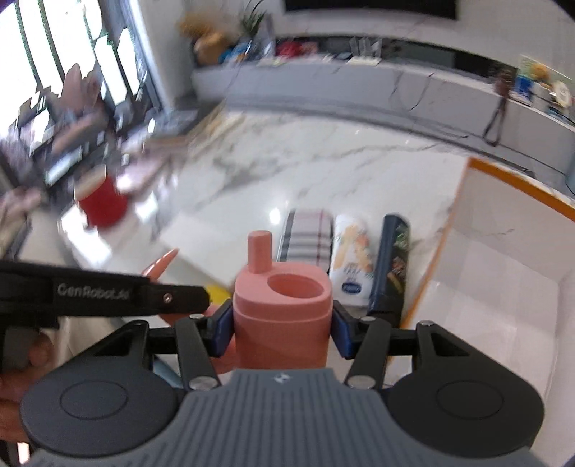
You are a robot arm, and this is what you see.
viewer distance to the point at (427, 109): 133.2 centimetres
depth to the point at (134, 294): 11.5 centimetres
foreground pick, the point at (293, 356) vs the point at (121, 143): The point at (293, 356)
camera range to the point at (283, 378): 5.6 centimetres
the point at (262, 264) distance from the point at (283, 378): 8.0 centimetres
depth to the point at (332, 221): 36.3 centimetres
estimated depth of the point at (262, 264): 13.3 centimetres
